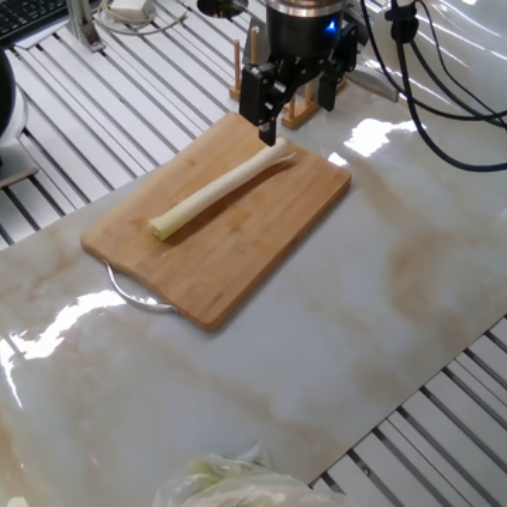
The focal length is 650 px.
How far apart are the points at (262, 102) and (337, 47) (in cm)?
12.4
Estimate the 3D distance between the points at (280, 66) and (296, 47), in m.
0.029
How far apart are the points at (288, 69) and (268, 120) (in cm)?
6.1
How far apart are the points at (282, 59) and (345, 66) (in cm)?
11.0
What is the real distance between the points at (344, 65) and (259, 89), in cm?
13.3
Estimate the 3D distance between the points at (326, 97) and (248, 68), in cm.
13.8
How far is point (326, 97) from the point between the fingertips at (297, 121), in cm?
4.4
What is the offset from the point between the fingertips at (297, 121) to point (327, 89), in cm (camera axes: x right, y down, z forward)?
3.3, -3.6, -0.4
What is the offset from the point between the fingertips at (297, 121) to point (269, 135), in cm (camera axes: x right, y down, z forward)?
-3.2, 2.2, -3.4
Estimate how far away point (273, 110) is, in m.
0.679
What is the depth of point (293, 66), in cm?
65.8
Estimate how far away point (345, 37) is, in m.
0.694
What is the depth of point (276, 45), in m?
0.635
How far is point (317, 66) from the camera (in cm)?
68.5
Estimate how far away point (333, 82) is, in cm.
73.0
